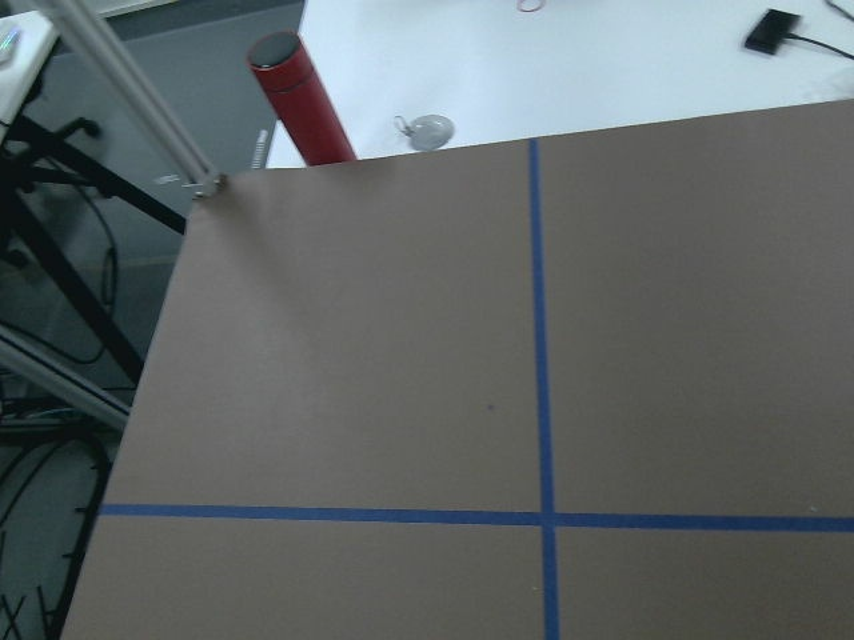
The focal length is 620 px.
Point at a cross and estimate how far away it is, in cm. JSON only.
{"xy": [547, 520], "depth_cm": 46.3}
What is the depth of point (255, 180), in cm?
71.8
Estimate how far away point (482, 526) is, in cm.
47.2
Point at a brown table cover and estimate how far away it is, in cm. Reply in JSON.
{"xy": [348, 348], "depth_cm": 57.8}
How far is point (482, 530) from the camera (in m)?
0.471
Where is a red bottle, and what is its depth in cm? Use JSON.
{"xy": [304, 106], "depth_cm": 65.8}
